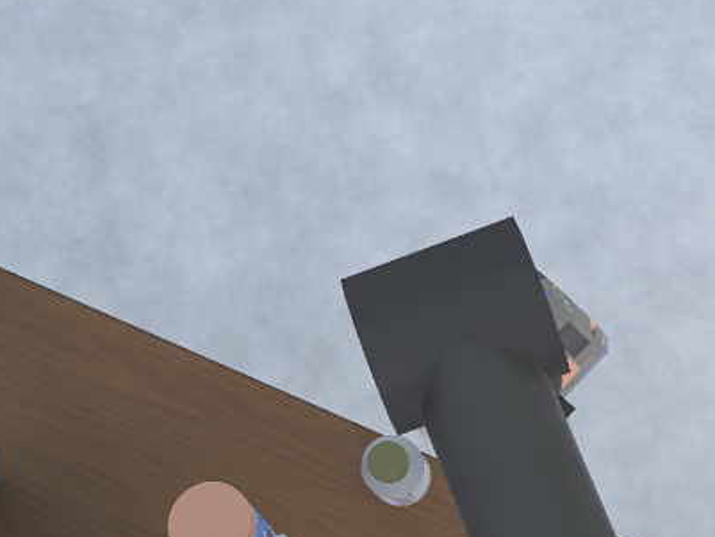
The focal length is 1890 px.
Question: Range to the spot at pixel x=389, y=475? No need to be exact. Spell it out.
Answer: One hundred thirty-seven centimetres

Question: Is the spot at pixel x=594, y=36 or is the spot at pixel x=496, y=486 the farther one from the camera?
Answer: The spot at pixel x=594, y=36

Question: I'm wondering how far the spot at pixel x=298, y=68 is from the spot at pixel x=496, y=486. No need to be exact. Spell it out.
Answer: One hundred fifty-three centimetres

Question: Is the spot at pixel x=371, y=464 further back in the scene than the spot at pixel x=603, y=209? Answer yes or no.
Answer: No

